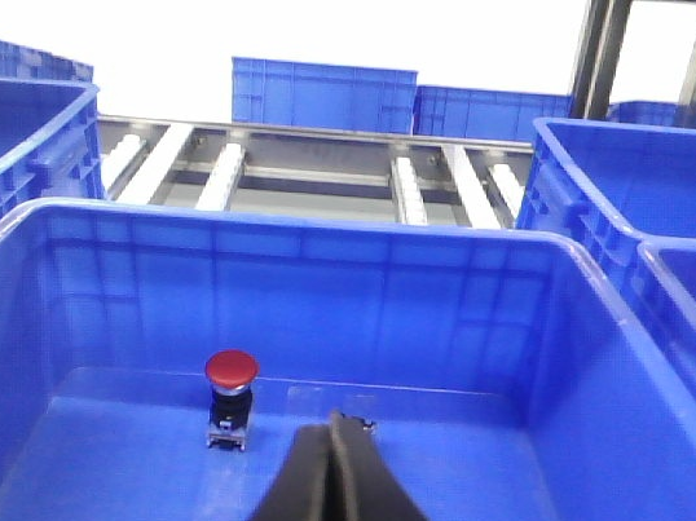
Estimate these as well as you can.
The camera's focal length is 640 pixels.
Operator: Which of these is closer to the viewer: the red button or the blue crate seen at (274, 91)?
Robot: The red button
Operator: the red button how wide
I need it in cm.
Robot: About 3.7 cm
